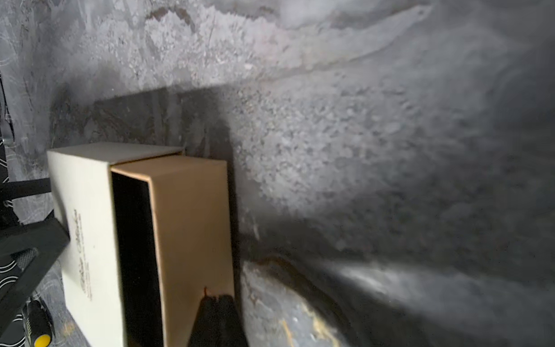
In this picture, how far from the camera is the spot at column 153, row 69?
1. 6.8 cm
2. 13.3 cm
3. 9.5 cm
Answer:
2.
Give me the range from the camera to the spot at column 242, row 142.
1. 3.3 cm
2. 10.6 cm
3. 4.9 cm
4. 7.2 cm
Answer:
2.
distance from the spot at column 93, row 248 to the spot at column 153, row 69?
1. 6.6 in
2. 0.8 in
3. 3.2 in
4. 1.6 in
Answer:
3.
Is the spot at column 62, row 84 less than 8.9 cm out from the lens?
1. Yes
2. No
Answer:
2.
